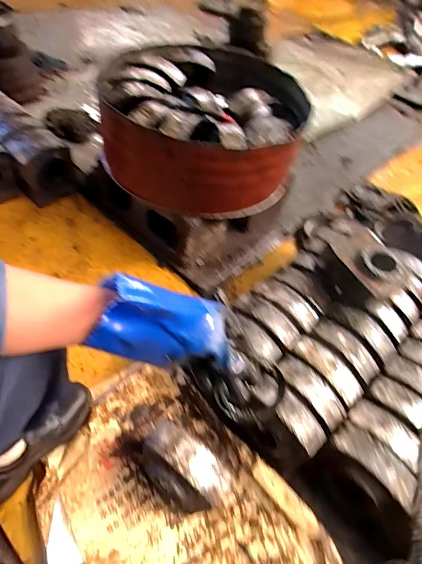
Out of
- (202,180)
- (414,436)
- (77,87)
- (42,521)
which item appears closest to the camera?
(42,521)

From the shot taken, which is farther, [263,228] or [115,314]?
[263,228]

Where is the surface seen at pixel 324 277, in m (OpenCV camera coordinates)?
(0.282, -0.009, 0.891)

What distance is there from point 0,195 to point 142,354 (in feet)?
3.33

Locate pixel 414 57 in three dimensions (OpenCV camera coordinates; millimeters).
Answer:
(1174, -1299, 2128)

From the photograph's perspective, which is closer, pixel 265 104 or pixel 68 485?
pixel 68 485

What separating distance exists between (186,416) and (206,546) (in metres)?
0.24

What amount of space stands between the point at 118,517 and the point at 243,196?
2.409ft

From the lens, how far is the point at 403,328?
0.84 metres

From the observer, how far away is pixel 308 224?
119.6 centimetres

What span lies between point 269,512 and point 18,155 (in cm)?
116.2

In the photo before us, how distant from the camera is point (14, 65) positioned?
1.54 meters

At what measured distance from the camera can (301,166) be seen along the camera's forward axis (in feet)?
4.59

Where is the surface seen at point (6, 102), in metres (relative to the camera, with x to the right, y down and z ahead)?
(-0.737, -0.647, 1.232)

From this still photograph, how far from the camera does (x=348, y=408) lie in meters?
0.70

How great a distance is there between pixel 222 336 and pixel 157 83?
2.773 feet

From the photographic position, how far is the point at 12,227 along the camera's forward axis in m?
1.08

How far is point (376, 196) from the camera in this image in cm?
130.2

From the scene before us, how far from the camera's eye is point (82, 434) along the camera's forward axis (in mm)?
696

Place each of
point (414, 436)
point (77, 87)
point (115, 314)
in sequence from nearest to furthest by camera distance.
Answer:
1. point (115, 314)
2. point (414, 436)
3. point (77, 87)

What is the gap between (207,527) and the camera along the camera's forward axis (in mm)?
659

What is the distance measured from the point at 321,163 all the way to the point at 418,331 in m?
0.85

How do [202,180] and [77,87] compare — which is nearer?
[202,180]
